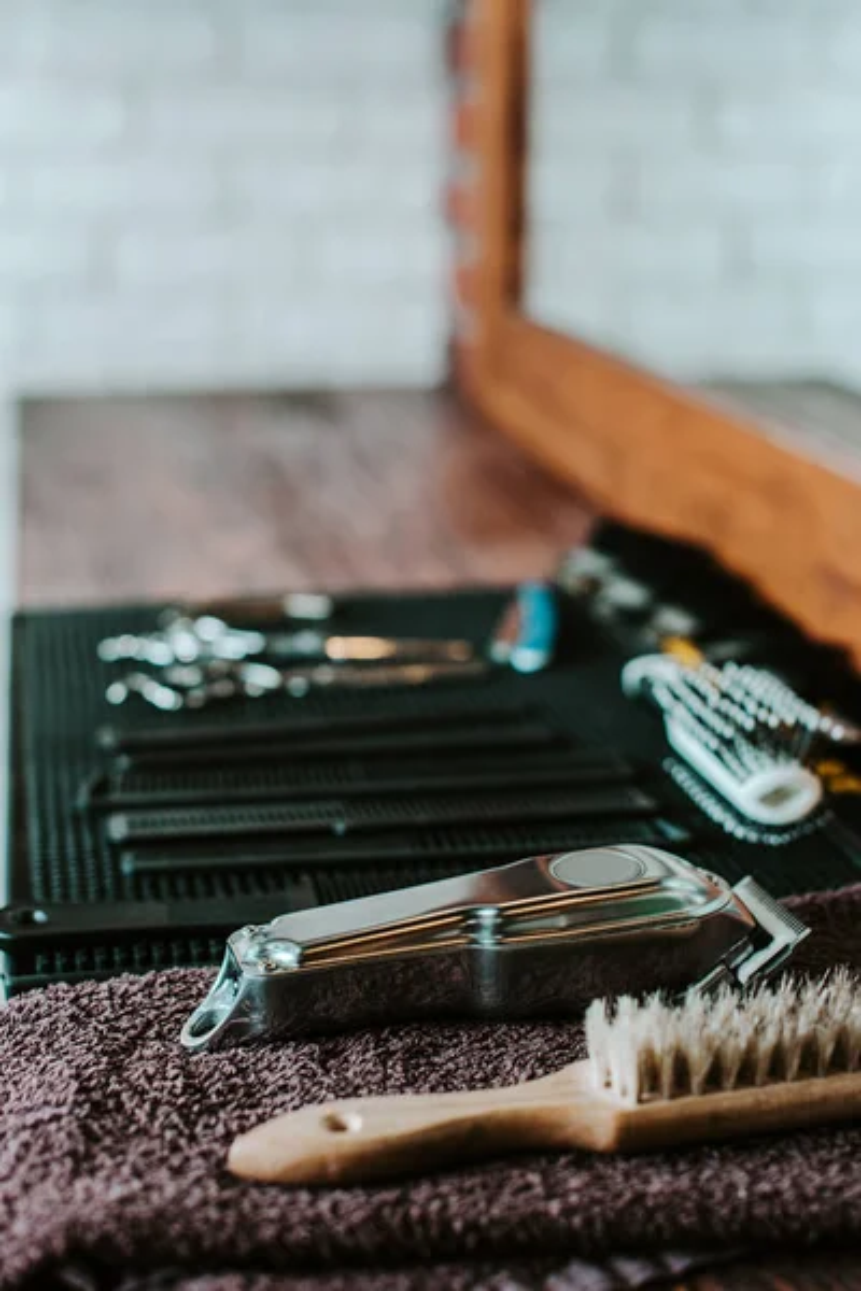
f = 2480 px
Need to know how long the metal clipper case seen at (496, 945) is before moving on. 6.4 inches.
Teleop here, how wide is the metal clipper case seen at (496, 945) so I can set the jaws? 1.6 inches.
